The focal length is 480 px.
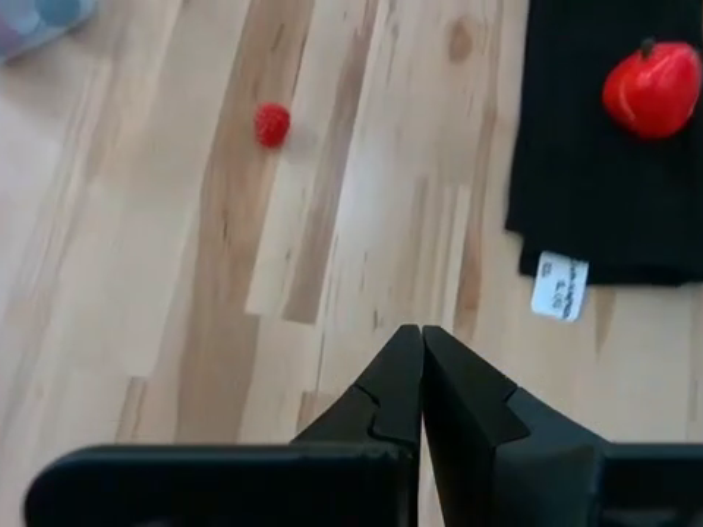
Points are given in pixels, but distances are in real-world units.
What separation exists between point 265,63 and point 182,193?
0.351 feet

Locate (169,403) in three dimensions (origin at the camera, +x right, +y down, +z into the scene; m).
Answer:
(-0.105, 0.081, 0.282)

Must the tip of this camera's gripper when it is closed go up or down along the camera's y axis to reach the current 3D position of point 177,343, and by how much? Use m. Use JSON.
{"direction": "down", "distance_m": 0.028}

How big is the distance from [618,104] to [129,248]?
33.7 cm

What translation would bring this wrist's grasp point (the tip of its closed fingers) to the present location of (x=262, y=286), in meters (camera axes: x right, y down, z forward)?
(-0.073, -0.006, 0.192)

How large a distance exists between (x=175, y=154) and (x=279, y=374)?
0.507ft

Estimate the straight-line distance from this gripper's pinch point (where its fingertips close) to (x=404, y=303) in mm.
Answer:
199

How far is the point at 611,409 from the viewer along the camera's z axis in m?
0.305

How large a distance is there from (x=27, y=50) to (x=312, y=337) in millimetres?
255

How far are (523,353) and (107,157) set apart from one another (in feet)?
0.967

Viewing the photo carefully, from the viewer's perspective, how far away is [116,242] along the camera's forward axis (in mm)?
298

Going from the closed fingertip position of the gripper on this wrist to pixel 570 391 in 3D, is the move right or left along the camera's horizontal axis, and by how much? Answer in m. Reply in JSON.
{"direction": "right", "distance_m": 0.128}

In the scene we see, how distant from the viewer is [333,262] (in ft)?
1.010

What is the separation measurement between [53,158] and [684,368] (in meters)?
0.440

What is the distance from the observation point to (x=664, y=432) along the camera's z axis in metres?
0.305

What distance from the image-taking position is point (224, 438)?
0.281 metres

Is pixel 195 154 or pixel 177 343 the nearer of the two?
pixel 177 343

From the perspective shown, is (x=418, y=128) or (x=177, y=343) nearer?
(x=177, y=343)

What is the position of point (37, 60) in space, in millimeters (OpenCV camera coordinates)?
(-199, -129, 315)

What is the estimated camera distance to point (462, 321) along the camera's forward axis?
0.308m

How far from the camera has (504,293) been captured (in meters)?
0.314

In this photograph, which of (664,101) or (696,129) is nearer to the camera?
(664,101)

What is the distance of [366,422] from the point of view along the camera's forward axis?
0.062 metres

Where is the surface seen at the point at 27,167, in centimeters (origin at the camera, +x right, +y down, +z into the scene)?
(-19.7, -5.8, 30.2)

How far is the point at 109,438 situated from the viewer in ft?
0.905
